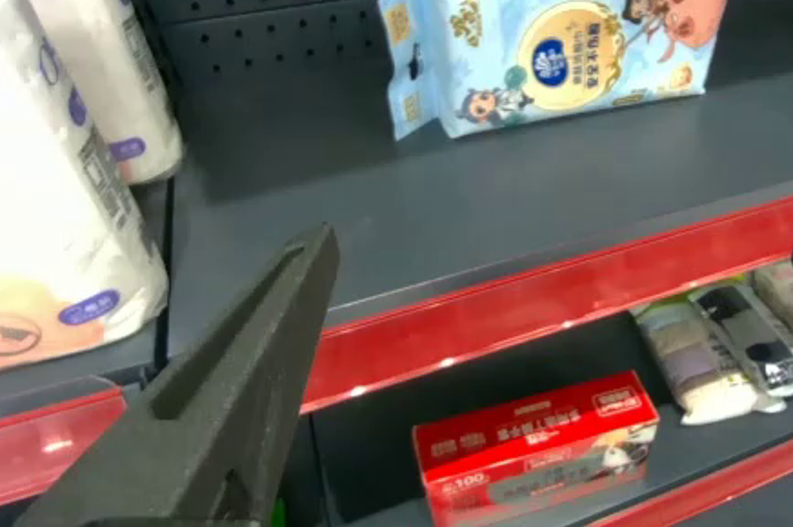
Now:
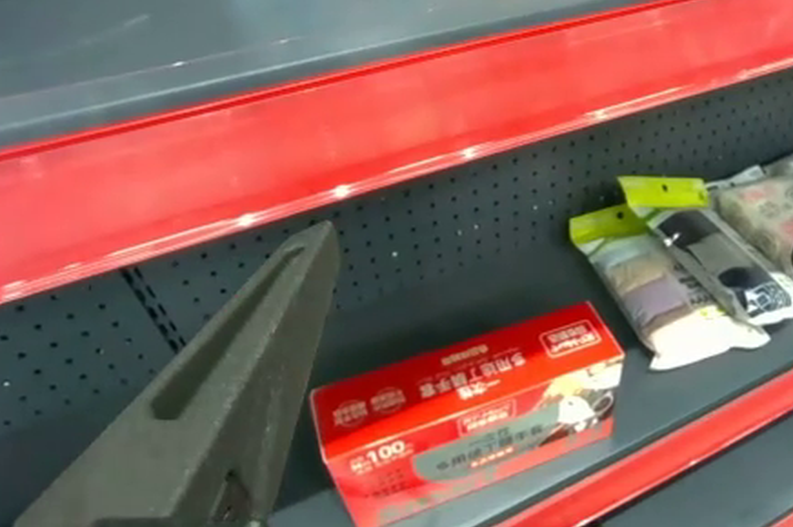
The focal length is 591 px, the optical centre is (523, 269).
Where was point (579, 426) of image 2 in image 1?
[618, 469]
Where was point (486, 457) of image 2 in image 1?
[543, 488]
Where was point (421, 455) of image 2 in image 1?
[494, 484]
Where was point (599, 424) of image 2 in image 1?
[634, 469]
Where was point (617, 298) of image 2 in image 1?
[657, 360]
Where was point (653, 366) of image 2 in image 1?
[684, 421]
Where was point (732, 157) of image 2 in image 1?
hidden
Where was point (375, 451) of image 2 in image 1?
[461, 479]
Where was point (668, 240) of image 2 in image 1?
[705, 313]
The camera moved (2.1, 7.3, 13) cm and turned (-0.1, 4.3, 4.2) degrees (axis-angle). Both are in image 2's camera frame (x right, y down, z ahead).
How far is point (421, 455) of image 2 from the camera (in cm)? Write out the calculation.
In image 1: (494, 484)
Lens distortion: small
Corrected for the turn = (494, 484) rotated by (0.1, -4.3, -4.2) degrees = (465, 487)
Parallax in x = 465 − 421 = 44 px
Pixels from centre = 465 − 523 = -58 px
Depth = (focal length × move right − pixels from centre × move ahead) ÷ parallax = (591 × 2.1 − (-58) × 13) ÷ 44 = (1241.1 − (-754)) ÷ 44 = 1995.1 ÷ 44 = 45.3 cm
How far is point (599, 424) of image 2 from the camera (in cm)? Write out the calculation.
In image 1: (634, 469)
Lens distortion: small
Corrected for the turn = (634, 469) rotated by (0.1, -4.3, -4.2) degrees = (603, 459)
Parallax in y = 459 − 424 = 35 px
Pixels from centre = 459 − 269 = 190 px
Depth = (focal length × move down − pixels from centre × move ahead) ÷ parallax = (591 × 7.3 − 190 × 13) ÷ 35 = (4314.3 − 2470) ÷ 35 = 1844.3 ÷ 35 = 52.7 cm
